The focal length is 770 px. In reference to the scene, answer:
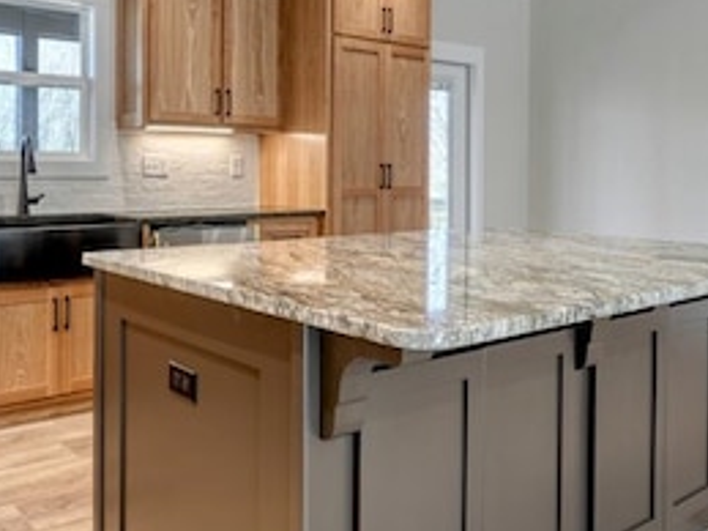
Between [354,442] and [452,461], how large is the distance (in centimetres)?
29

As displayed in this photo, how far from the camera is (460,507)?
5.90 ft

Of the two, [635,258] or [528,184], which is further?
[528,184]

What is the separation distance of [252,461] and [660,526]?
1384 millimetres

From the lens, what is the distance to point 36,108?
3.81 meters

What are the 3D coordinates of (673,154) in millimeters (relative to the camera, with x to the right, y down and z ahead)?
(2253, -834, 5877)

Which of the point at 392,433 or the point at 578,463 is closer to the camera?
the point at 392,433

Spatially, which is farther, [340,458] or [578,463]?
[578,463]

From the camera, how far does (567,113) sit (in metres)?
6.44

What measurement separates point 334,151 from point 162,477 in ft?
8.95

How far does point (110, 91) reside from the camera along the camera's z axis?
13.1 feet

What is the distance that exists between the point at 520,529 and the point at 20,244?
227cm

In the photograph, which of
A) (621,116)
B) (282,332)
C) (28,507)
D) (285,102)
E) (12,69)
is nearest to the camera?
(282,332)

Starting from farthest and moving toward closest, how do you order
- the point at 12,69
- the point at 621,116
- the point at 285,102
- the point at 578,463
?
1. the point at 621,116
2. the point at 285,102
3. the point at 12,69
4. the point at 578,463

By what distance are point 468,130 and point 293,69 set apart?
2251 millimetres

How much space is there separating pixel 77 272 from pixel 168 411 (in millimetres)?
1707

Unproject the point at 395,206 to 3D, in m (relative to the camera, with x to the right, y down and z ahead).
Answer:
(0.23, -0.38, 4.83)

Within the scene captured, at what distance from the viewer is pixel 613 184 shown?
6223 millimetres

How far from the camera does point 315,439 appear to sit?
4.97 ft

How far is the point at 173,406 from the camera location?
187 centimetres

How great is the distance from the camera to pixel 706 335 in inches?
101

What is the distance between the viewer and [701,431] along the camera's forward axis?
2627 mm

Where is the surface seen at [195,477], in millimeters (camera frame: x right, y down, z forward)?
(-378, 483, 1819)
